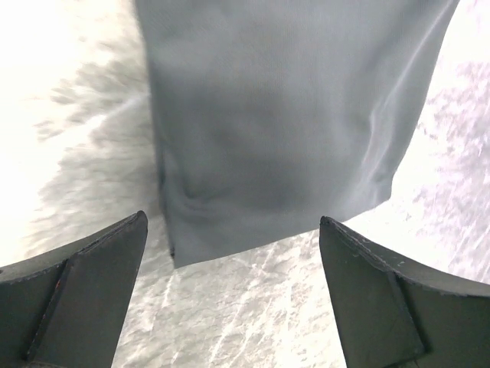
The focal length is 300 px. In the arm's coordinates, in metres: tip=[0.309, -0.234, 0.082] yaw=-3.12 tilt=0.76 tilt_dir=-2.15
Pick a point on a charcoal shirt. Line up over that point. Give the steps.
Charcoal shirt: at (292, 115)
Where the gripper would land: (190, 188)
Gap right in the image ~ 0.075 m
Gap up in the image ~ 0.048 m
Image right, in the arm's axes = (cos(yaw), sin(yaw)) = (cos(-3.12), sin(-3.12)) = (-1.000, -0.022)
Image up, in the arm's axes = (-sin(yaw), cos(yaw)) = (0.022, -1.000)
Move = gap right * image right + gap up * image up = 0.075 * (-1.000, -0.022) + 0.048 * (0.022, -1.000) = (-0.074, -0.050) m
Target = tip + move = (0.309, -0.234) + (-0.074, -0.050) = (0.235, -0.284) m
Distance to move = sqrt((-0.074)**2 + (-0.050)**2) = 0.089 m
Lined up before moving (within 0.02 m)? 0.089 >= 0.02, so no
